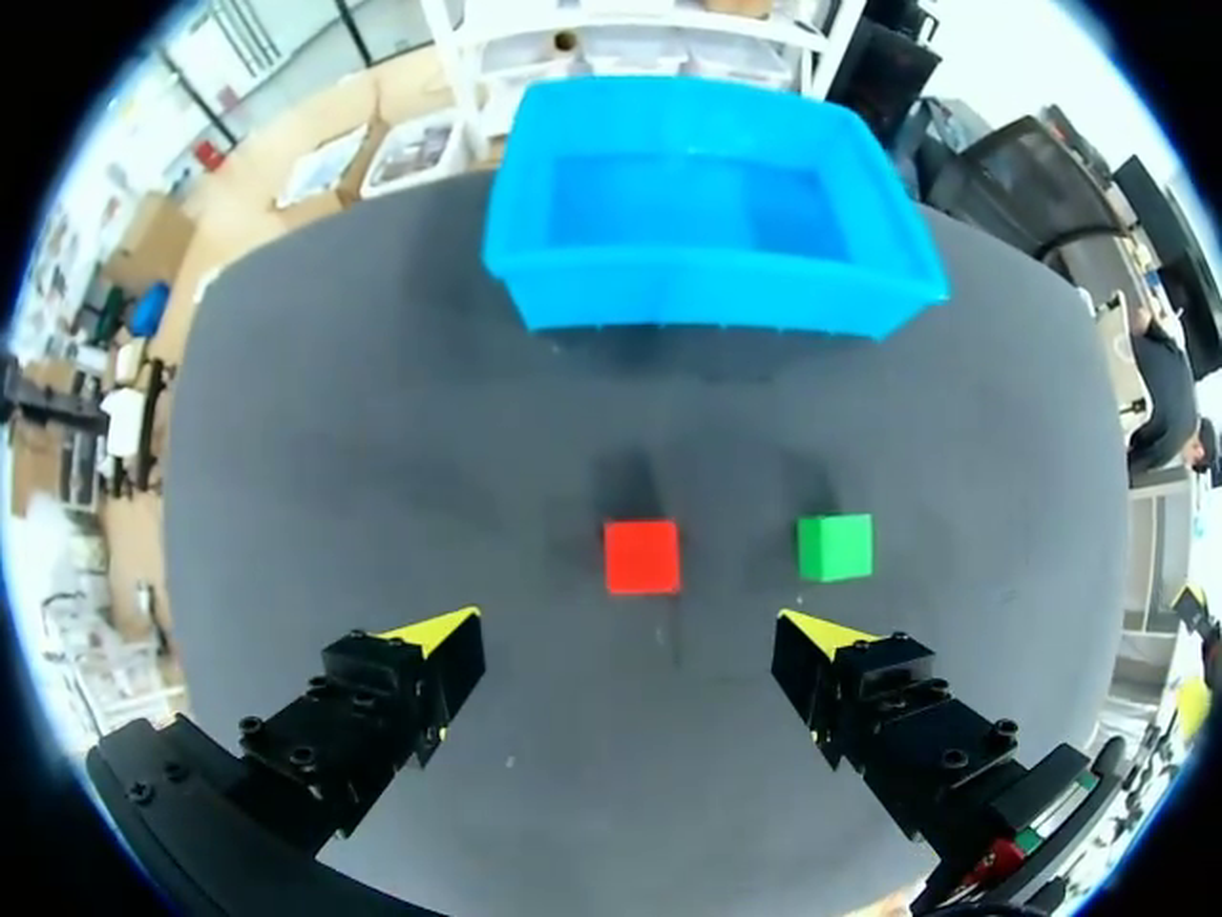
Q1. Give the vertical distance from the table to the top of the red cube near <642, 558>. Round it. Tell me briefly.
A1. It reaches 0.03 meters.

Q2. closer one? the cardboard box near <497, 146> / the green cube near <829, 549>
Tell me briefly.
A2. The green cube, it seems.

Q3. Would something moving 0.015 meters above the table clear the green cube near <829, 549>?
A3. no

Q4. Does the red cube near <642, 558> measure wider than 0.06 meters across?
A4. no

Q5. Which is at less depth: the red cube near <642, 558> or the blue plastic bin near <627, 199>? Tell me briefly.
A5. Should be the red cube.

